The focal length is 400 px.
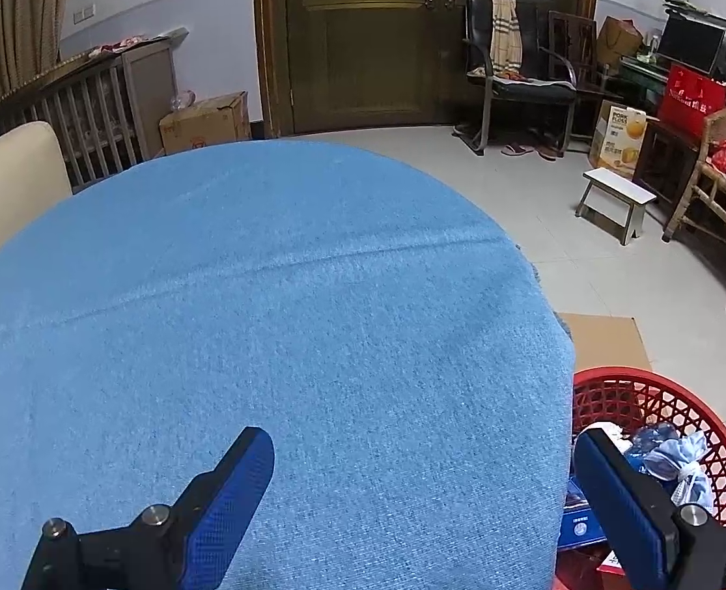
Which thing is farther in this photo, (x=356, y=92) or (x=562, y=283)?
(x=356, y=92)

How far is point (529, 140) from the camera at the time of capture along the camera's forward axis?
2.33m

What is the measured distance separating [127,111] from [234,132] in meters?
0.63

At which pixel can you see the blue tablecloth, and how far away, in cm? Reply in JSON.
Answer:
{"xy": [266, 345], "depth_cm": 29.5}

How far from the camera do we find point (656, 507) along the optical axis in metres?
0.06

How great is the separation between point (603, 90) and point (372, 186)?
2.53 meters

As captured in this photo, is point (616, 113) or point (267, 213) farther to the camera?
point (616, 113)

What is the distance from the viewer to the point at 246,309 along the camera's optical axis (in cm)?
32.8

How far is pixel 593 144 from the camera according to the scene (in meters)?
2.08

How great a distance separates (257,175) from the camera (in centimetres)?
53.8

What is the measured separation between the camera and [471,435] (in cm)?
22.3

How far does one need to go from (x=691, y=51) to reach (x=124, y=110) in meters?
3.15

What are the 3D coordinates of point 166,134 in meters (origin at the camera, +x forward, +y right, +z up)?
(1.923, -1.123, 0.899)

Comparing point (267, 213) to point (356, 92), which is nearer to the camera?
point (267, 213)

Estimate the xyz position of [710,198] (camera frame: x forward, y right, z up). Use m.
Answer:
(1.154, 1.404, 0.441)

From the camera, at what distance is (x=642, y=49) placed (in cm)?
180.7

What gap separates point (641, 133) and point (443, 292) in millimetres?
2218

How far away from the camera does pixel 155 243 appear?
0.43m
